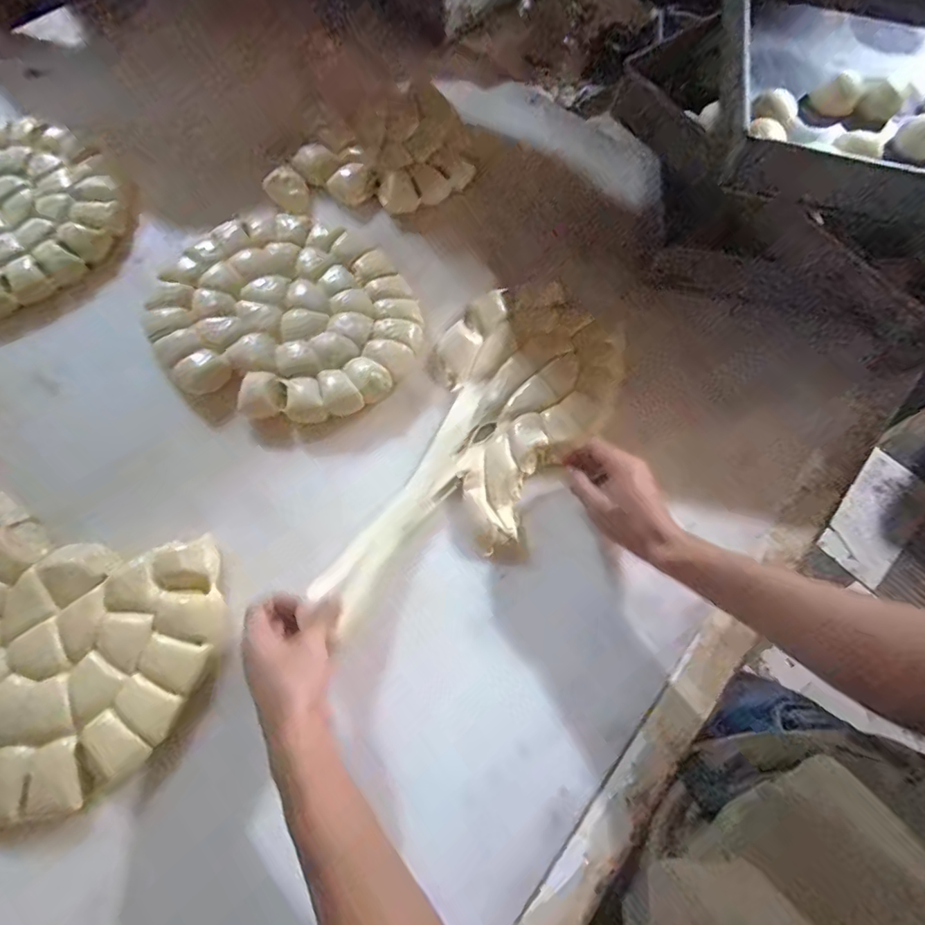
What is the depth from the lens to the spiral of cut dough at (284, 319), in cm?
57.5
